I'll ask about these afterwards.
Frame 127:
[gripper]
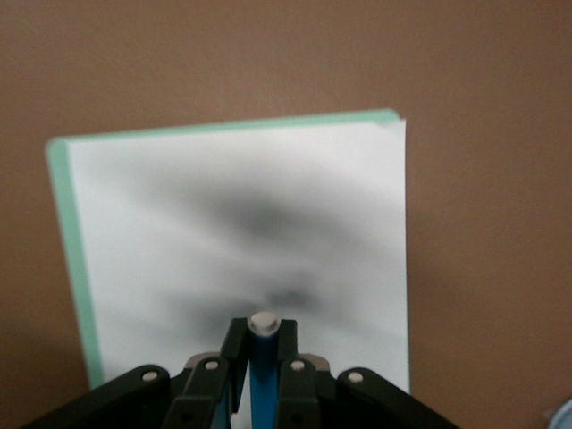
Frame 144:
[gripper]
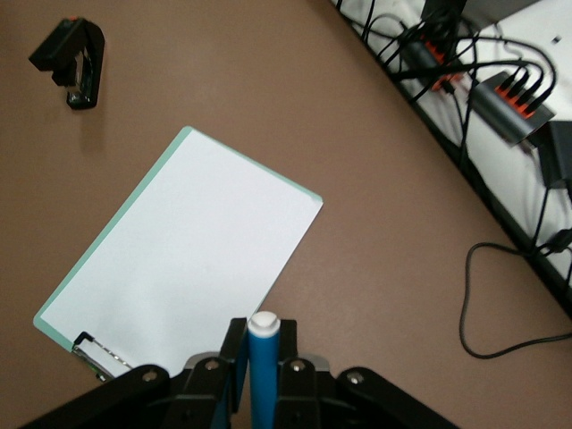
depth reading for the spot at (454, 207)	43.1 cm
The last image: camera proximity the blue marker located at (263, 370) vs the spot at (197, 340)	the blue marker located at (263, 370)
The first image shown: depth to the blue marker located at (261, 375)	15.3 cm
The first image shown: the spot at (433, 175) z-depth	22.0 cm
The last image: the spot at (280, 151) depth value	46.5 cm
